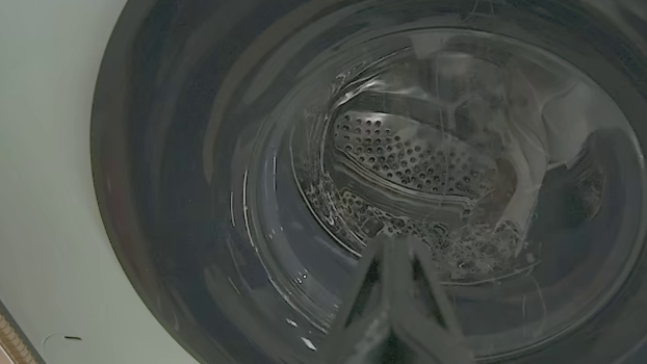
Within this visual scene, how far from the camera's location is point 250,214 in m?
0.391

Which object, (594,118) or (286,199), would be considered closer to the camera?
(594,118)

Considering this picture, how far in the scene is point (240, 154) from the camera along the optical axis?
1.185 feet

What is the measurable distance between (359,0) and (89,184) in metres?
0.251

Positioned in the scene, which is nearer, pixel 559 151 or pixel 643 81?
pixel 643 81

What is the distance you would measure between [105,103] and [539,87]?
0.270 m

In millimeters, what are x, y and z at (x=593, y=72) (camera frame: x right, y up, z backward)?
(153, 63, -275)

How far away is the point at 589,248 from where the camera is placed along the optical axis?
36.1 cm

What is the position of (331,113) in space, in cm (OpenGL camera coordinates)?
(0.6, 4.8, -36.8)

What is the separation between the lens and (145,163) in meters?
0.351

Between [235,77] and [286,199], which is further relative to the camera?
[286,199]

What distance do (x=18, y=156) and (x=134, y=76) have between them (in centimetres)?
15.6

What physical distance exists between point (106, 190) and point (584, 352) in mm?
375

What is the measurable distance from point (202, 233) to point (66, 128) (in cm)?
11.9

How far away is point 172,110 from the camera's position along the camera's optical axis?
1.081 feet

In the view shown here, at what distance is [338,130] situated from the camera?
38.1 centimetres

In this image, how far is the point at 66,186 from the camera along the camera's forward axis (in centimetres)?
41.3

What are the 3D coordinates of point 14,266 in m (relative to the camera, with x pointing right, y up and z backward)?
(-0.278, -0.077, -0.488)

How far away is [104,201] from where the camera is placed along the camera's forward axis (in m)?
0.368

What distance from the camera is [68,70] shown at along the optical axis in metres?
0.351

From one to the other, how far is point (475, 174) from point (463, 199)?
2.6 centimetres
